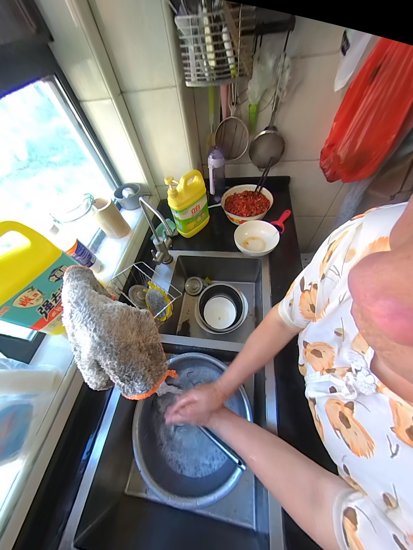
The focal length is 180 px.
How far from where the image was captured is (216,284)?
71.9 centimetres

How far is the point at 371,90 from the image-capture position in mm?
473

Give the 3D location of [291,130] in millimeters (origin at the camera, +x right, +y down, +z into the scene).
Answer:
(328, -558, 679)

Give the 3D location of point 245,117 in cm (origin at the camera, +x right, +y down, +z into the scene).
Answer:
(14.7, -59.0, 66.2)

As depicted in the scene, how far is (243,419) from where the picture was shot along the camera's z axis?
15.02 inches

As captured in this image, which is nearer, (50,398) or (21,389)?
(21,389)

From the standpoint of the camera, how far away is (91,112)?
22.33 inches

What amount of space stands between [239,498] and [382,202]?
1.117 meters

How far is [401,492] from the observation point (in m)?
0.172

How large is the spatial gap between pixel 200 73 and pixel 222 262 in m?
0.545

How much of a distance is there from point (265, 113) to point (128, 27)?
500mm

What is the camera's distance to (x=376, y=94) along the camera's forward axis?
468 mm

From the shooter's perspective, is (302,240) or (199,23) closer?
(199,23)

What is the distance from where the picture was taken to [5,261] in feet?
1.072

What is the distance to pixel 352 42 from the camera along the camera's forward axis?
0.435 m

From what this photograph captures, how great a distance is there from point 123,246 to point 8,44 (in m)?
0.517

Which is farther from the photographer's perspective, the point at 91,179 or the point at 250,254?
the point at 91,179

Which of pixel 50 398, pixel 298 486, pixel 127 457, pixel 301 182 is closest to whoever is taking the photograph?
pixel 298 486

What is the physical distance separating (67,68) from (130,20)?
0.806ft

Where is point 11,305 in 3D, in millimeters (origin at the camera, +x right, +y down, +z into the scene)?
(-381, 60, 345)

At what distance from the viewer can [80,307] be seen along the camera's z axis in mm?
215

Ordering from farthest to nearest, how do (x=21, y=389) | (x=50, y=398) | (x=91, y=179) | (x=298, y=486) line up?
(x=91, y=179)
(x=50, y=398)
(x=21, y=389)
(x=298, y=486)

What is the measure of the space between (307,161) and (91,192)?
0.947m
